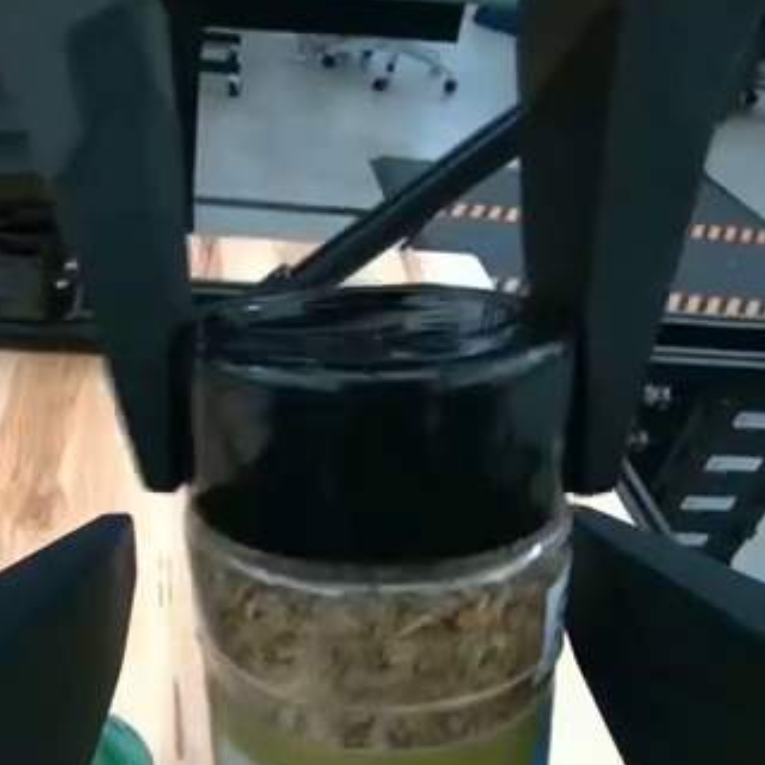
| the black lid - width | 4 centimetres |
